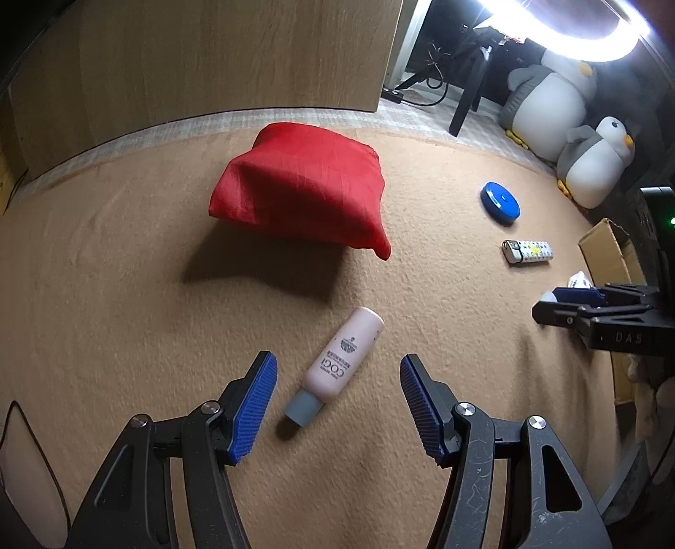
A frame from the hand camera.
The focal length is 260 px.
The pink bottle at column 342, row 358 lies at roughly 12.9cm from the camera.
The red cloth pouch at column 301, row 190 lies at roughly 13.3cm from the camera.
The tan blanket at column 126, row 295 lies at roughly 13.5cm from the camera.
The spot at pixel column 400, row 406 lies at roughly 14.1cm from the camera.
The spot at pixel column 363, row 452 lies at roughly 12.6cm from the camera.
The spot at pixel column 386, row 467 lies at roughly 12.4cm from the camera.
